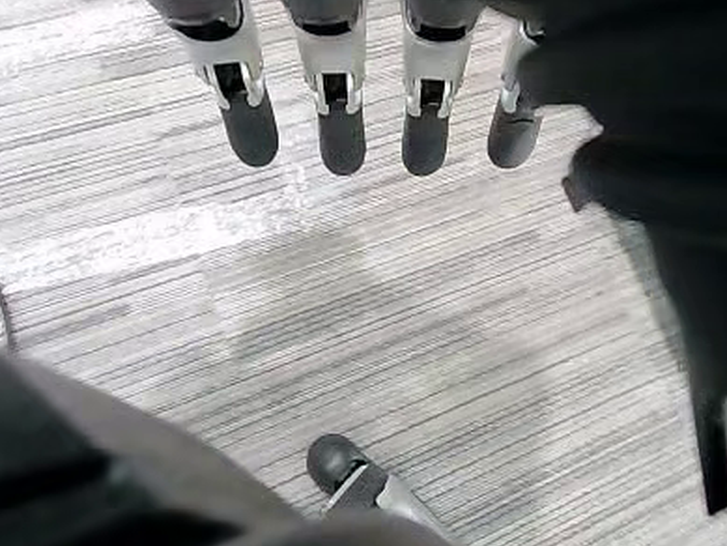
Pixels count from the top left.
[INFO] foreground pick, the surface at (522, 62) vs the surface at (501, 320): surface at (522, 62)
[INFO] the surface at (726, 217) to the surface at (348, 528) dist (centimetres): 6.2
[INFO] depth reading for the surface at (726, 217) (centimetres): 4.1
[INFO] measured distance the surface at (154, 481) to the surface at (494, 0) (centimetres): 7.8
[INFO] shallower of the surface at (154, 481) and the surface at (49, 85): surface at (154, 481)
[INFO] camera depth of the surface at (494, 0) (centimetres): 6.1
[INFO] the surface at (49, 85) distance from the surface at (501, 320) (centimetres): 58.0
